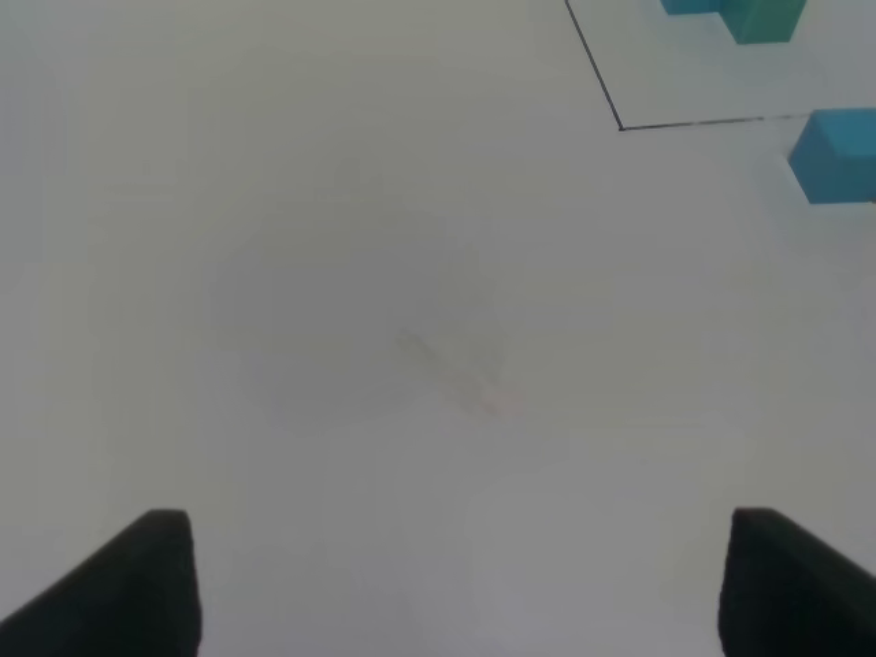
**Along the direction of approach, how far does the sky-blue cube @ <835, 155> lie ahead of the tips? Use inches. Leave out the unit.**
15.2

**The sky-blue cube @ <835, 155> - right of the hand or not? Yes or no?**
yes

